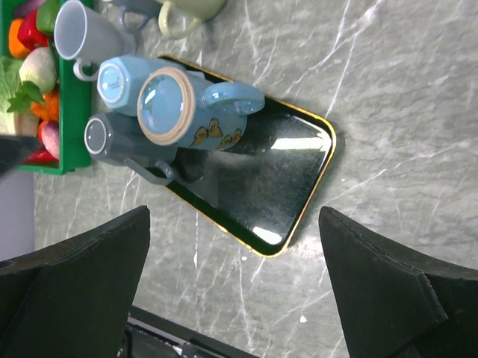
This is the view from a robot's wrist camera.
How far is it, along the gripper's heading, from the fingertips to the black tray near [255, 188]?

15.8 centimetres

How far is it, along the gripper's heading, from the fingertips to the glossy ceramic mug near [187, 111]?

16.0 centimetres

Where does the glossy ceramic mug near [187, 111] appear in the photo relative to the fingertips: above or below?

above

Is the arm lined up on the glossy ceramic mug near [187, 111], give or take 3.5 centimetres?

no

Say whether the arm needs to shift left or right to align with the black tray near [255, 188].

right

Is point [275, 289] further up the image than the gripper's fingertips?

no

